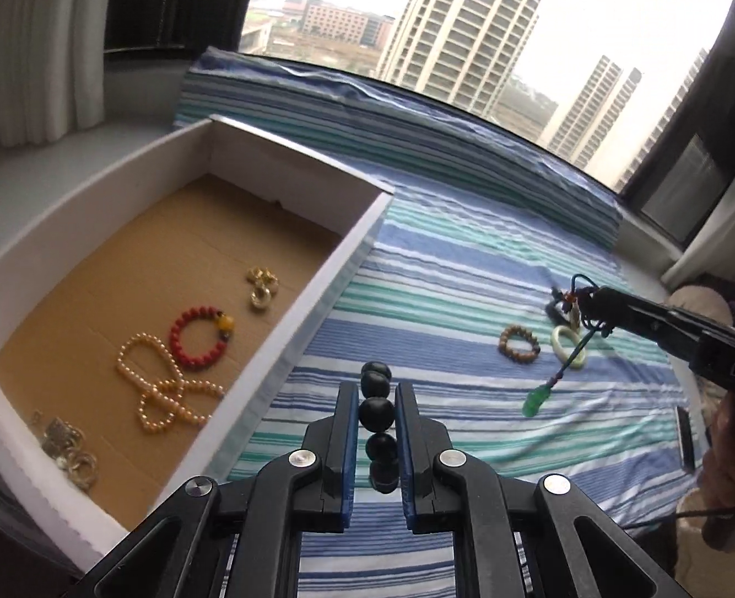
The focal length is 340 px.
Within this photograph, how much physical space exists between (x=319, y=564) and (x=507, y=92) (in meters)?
1.01

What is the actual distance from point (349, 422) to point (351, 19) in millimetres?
846

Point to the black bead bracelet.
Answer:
[378,426]

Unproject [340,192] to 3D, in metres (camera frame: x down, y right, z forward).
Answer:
(-0.142, -0.036, 0.436)

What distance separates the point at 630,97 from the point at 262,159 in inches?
41.66

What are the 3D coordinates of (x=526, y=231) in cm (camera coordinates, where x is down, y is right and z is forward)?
(-15.4, 35.9, 70.1)

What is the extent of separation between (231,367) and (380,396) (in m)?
0.24

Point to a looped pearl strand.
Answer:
(167, 382)

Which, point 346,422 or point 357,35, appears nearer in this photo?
point 346,422

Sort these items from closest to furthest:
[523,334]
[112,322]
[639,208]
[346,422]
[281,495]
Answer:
1. [281,495]
2. [346,422]
3. [112,322]
4. [523,334]
5. [639,208]

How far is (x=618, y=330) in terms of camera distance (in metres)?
0.59

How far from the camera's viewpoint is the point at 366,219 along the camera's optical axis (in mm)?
364

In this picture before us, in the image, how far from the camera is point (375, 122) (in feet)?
2.07

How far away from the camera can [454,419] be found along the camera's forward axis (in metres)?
0.35

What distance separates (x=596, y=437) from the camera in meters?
0.39

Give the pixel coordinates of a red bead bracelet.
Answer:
(200, 339)

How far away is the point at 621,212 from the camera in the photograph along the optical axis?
83.1 cm

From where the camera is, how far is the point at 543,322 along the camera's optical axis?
0.51 m

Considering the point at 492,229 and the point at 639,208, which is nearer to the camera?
the point at 492,229

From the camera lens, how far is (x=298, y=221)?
476 mm

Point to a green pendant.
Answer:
[535,402]
